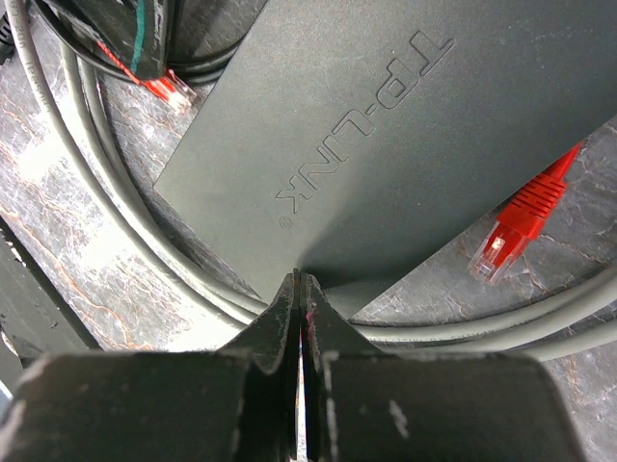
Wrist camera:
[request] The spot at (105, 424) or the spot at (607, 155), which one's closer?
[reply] spot at (105, 424)
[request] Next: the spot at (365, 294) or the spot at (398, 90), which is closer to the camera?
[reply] spot at (398, 90)
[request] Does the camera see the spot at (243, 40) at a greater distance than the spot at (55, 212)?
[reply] No.
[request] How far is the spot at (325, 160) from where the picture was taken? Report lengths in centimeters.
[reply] 13.3
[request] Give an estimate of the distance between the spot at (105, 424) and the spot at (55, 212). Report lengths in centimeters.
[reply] 24.2
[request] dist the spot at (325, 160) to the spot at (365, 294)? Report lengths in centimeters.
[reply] 5.3
